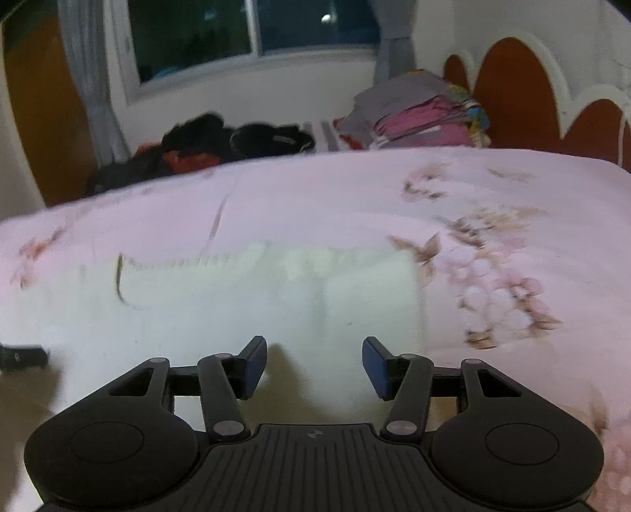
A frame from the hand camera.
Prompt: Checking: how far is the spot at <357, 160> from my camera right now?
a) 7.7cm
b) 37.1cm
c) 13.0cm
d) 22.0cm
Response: b

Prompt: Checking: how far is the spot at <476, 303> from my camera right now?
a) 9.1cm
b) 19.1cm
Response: b

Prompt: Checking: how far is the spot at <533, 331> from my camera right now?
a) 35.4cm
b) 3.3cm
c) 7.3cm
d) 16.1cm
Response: d

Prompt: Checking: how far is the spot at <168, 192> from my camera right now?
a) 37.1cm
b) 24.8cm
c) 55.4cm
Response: a

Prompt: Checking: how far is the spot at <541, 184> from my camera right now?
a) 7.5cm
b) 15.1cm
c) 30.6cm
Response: c

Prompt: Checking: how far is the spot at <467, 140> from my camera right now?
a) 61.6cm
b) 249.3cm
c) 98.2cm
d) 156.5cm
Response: c

